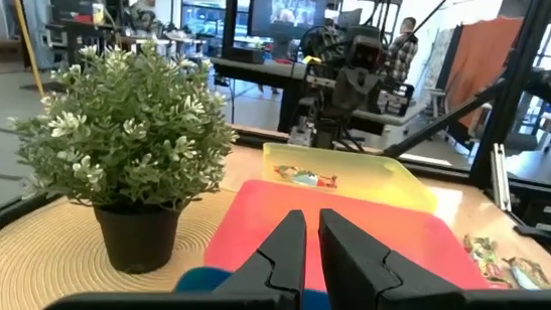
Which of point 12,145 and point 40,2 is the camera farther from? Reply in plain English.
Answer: Point 40,2 is farther.
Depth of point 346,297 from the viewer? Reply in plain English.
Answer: 0.076 metres or so.
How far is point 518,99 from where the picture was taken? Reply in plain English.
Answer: Around 0.653 metres.
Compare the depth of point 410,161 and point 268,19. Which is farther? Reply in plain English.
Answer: Looks like point 268,19.
